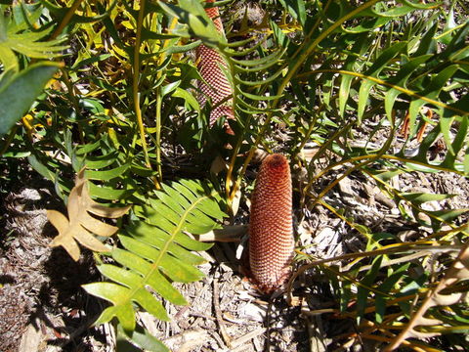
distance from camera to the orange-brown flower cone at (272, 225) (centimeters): 72.8
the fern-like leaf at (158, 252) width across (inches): 3.2
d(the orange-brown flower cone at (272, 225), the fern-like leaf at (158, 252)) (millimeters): 147
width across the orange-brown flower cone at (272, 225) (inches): 1.8
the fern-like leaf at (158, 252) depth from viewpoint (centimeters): 62.9
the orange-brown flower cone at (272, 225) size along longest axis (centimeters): 14.6
